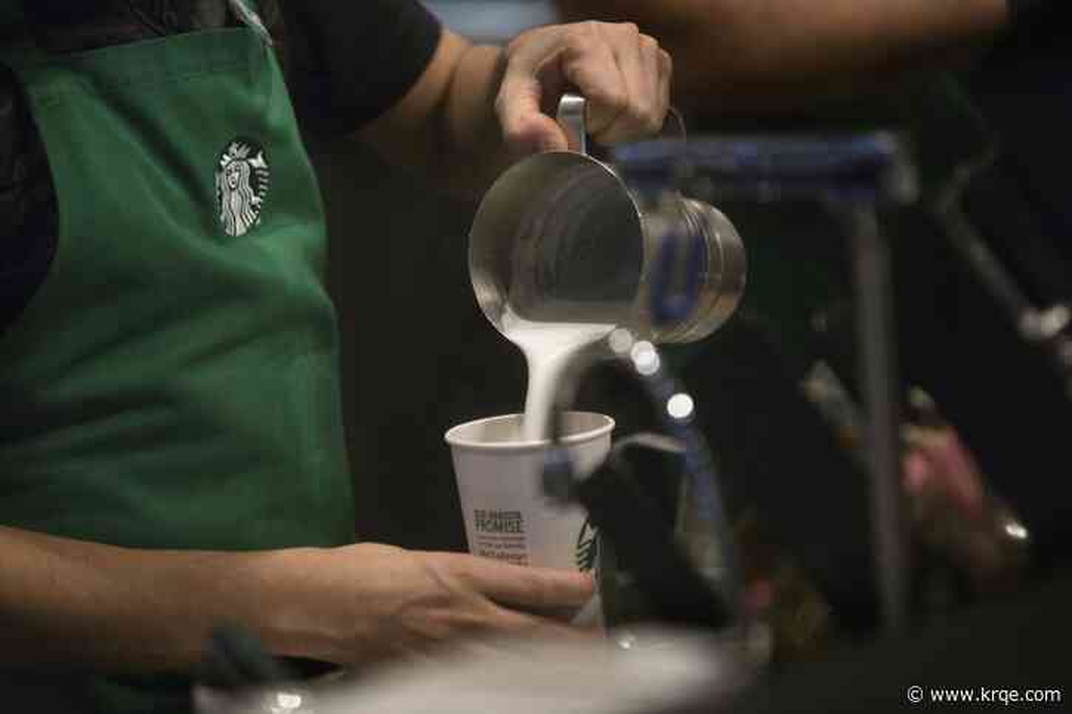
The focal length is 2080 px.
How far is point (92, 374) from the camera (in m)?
1.127
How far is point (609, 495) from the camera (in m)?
0.826
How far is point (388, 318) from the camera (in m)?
1.588
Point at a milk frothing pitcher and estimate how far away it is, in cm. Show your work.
Position in the image: (602, 249)
Opposite edges: (478, 213), (744, 284)
Size in pixels = √((744 - 478)² + (284 - 213)²) = 275 px
Physical size ≈ 14.8 cm
Depth = focal length × physical size / size in pixels = 2080 × 14.8 / 275 = 111.9 cm
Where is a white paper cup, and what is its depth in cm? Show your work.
Position in the image: (521, 493)
Opposite edges: (493, 417), (562, 568)
Size in pixels = √((562 - 493)² + (568 - 417)²) = 166 px
Physical size ≈ 8.3 cm
Depth = focal length × physical size / size in pixels = 2080 × 8.3 / 166 = 104.0 cm
